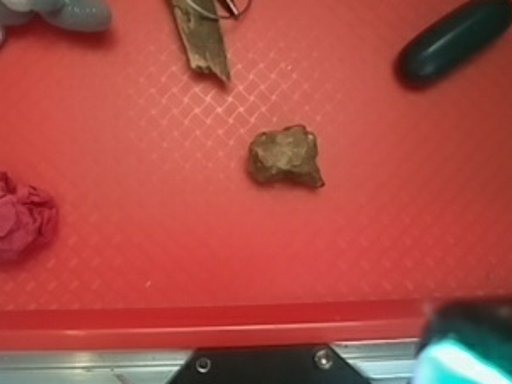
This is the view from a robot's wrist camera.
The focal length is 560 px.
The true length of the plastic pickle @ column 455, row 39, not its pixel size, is eight centimetres.
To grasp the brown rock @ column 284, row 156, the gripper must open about four centimetres.
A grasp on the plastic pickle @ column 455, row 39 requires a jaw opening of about three centimetres.
